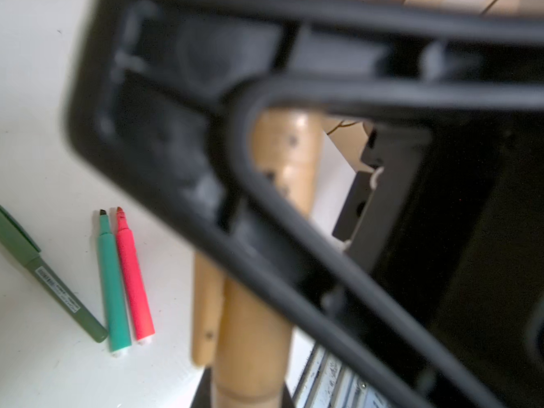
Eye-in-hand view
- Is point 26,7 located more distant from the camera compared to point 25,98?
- yes
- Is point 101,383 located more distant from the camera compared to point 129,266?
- no
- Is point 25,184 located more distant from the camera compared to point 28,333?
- yes
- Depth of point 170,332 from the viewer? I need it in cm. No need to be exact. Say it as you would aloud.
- twenty-four centimetres
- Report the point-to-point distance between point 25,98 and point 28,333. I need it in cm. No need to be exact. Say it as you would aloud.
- twenty-one centimetres
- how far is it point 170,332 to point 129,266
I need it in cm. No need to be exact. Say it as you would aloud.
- seven centimetres
